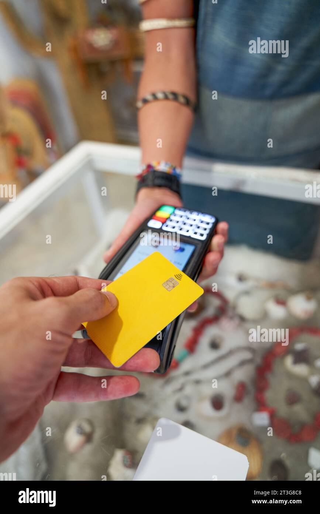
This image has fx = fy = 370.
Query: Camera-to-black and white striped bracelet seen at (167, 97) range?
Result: 45.5cm
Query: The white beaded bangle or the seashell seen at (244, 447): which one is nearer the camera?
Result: the seashell
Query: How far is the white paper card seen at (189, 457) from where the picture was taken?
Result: 30.9cm
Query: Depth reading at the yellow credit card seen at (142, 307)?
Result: 32.3cm
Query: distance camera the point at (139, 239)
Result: 38.0cm
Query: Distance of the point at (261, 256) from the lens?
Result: 48.0cm
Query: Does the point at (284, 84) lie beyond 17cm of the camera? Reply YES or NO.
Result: YES
